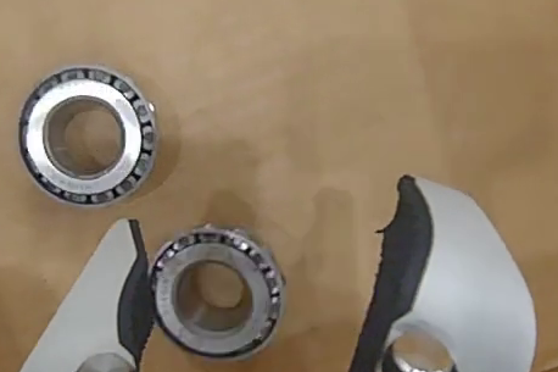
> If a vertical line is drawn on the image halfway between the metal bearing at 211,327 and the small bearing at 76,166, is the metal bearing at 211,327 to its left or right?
Right.
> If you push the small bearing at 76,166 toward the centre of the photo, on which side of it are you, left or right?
Left.
